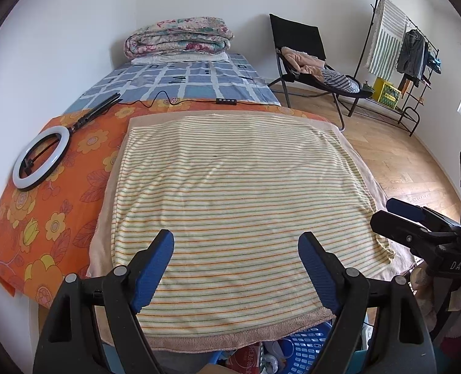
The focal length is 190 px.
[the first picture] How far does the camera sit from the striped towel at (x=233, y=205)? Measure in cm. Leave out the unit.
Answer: 31.9
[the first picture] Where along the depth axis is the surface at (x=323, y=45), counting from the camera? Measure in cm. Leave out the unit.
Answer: 130.4
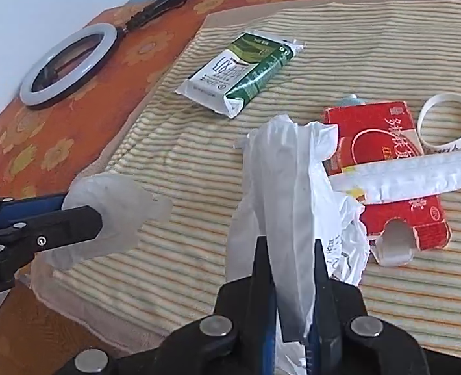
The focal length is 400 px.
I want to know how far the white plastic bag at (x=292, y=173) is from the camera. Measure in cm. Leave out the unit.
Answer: 11.9
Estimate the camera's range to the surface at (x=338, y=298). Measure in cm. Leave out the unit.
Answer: 9.2
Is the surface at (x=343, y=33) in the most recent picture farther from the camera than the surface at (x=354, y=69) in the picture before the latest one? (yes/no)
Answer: no
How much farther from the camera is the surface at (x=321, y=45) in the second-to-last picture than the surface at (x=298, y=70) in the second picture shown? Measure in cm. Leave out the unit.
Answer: 78.2
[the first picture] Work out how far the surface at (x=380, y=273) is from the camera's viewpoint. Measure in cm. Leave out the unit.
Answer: 25.5
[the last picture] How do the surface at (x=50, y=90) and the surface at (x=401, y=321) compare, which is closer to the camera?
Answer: surface at (x=401, y=321)
